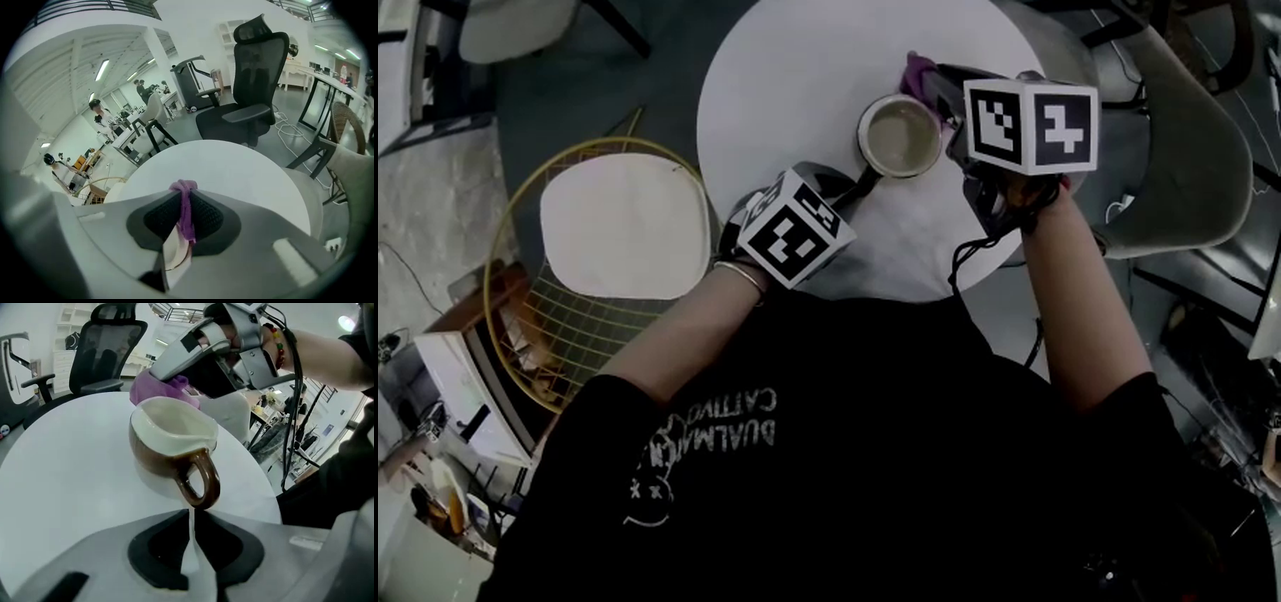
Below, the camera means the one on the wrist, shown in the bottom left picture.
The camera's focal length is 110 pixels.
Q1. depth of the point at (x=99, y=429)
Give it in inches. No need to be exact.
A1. 6 in

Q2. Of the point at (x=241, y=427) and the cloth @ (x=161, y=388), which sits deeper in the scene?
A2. the point at (x=241, y=427)

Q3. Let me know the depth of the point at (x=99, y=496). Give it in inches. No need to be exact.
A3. 4 in

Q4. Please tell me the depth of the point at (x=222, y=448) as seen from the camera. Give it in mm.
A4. 247 mm

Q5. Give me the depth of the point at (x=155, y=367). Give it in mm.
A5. 116 mm

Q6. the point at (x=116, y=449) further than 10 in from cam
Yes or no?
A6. no

